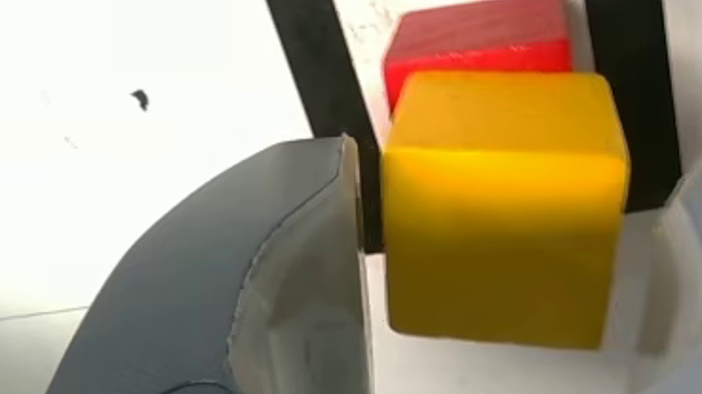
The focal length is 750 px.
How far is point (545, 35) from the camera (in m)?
0.156
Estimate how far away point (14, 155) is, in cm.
24.2
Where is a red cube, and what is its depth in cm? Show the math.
Location: (478, 50)
Opposite edges: (384, 65), (569, 23)
Size in the image = √((569 − 384)² + (65 − 23)²) = 190 px
Real size ≈ 4.2 cm
Depth = focal length × real size ÷ size in the image = 750 × 4.2 ÷ 190 = 16.6 cm
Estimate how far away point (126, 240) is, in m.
0.251
